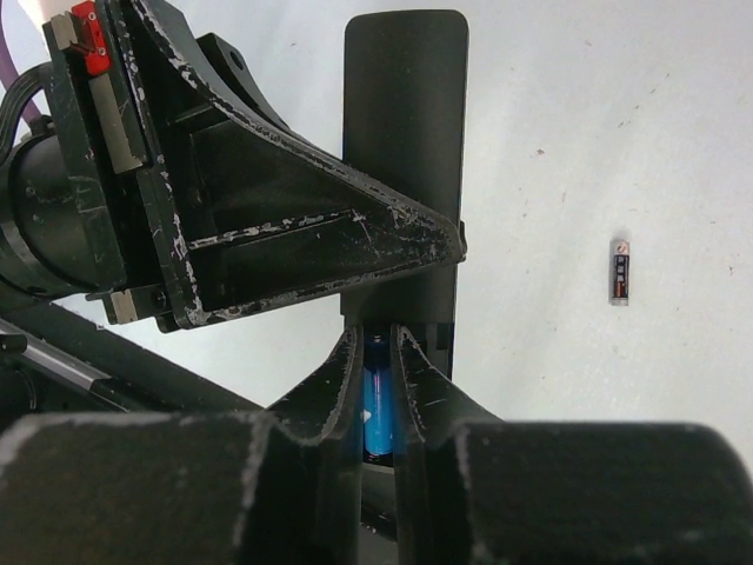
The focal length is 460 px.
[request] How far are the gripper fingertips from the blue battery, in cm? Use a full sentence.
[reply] From the end effector fingertips to the blue battery it is 1.2 cm.
